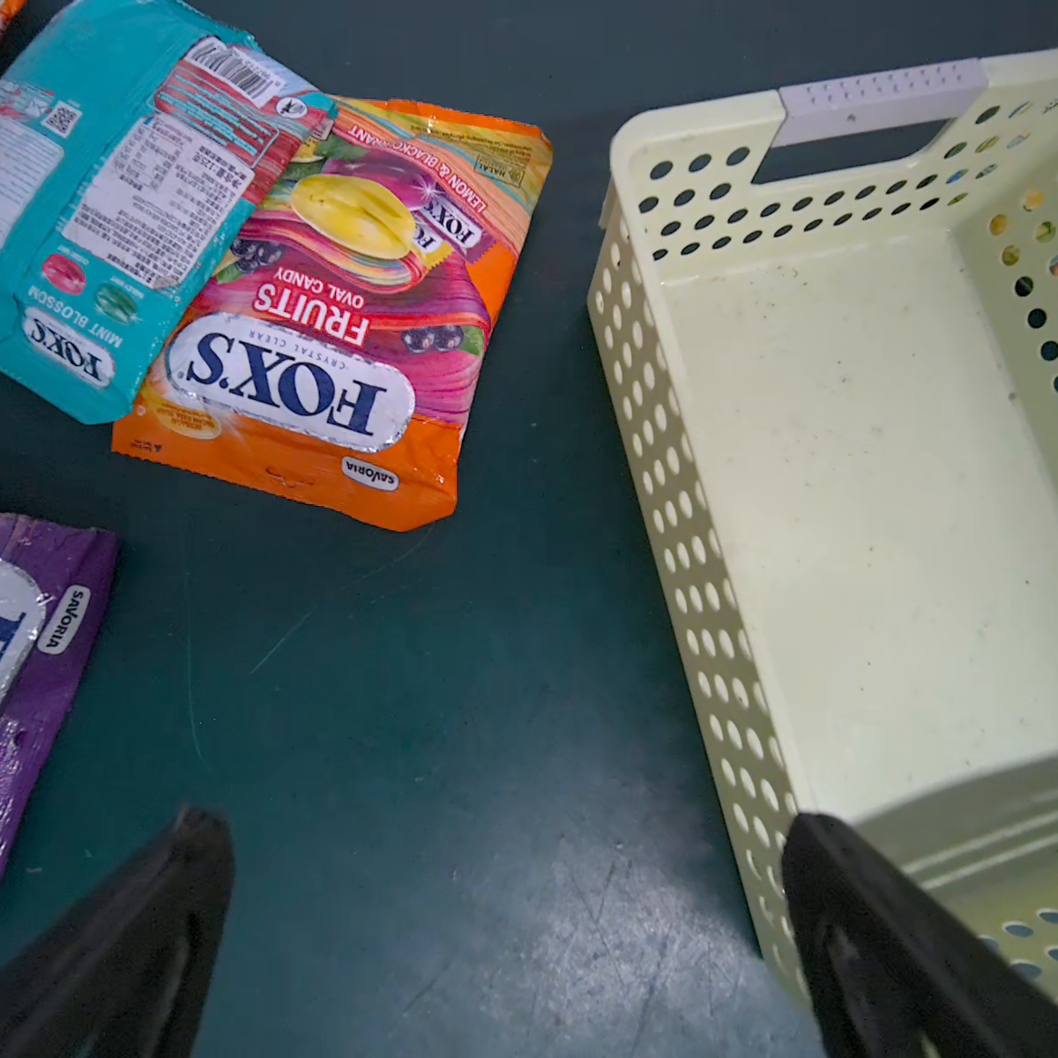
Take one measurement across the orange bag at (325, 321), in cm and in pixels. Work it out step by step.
Physical size ~ 17.2 cm
Edge pixels: (277, 494), (387, 102)
Size in the image = sqrt((387 - 277)**2 + (494 - 102)**2) = 407 px
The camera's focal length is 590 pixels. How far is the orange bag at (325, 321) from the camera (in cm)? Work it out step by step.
Depth = focal length * physical size / size in the image = 590 * 17.2 / 407 = 24.9 cm
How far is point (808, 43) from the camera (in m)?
0.303
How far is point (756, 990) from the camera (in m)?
0.221
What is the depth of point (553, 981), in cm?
21.7
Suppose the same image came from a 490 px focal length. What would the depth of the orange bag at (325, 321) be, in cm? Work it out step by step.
Depth = focal length * physical size / size in the image = 490 * 17.2 / 407 = 20.7 cm
